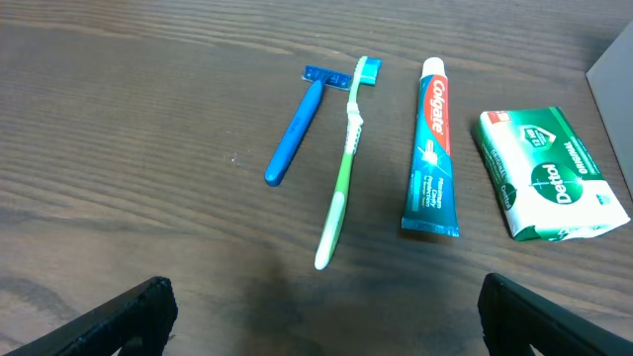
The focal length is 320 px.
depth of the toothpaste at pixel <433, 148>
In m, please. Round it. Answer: 0.21 m
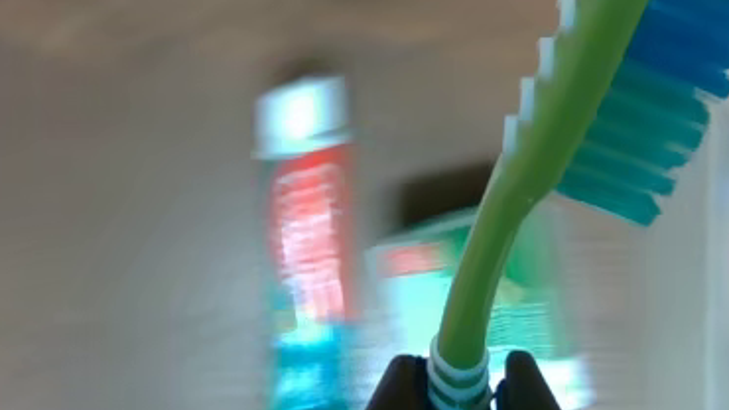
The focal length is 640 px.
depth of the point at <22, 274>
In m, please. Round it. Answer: 0.27 m
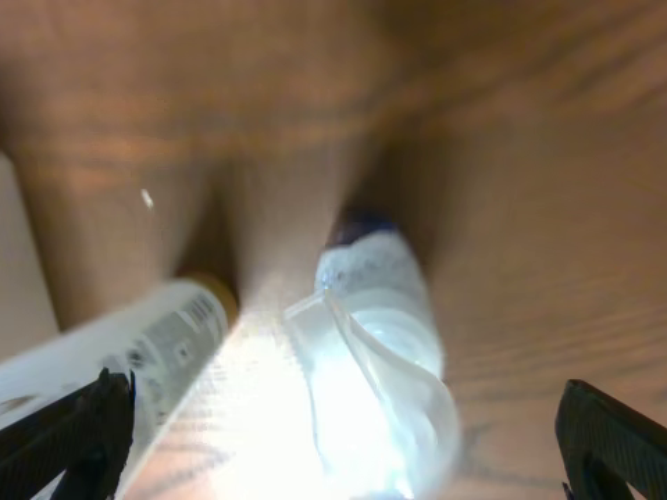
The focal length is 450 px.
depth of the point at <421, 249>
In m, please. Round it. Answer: 0.26 m
